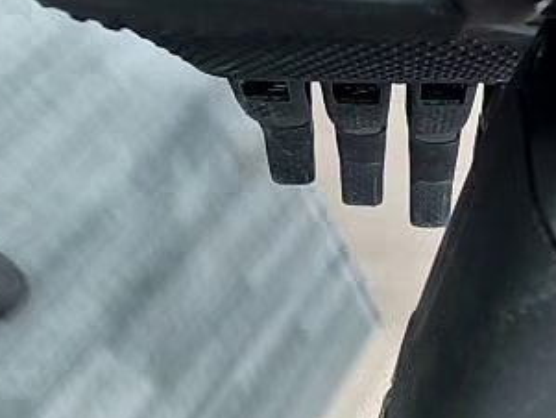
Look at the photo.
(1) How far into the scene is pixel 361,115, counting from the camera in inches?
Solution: 5.5in
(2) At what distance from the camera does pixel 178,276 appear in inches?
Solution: 26.9in
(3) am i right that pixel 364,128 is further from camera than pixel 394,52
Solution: Yes
